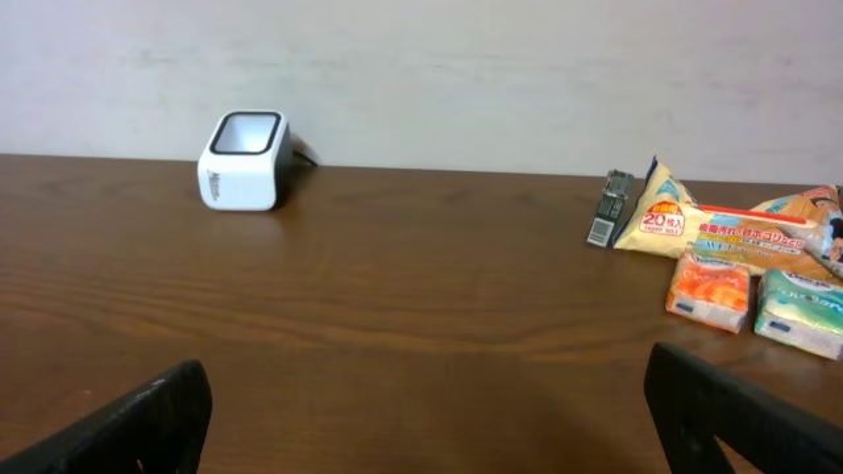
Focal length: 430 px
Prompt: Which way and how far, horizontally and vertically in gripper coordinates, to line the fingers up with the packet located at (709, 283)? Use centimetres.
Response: right 24.1, down 11.2

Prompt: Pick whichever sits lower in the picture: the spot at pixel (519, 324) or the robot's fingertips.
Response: the robot's fingertips

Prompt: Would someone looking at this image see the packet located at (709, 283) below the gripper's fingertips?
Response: no

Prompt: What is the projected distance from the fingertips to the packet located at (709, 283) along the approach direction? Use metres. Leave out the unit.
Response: 0.234

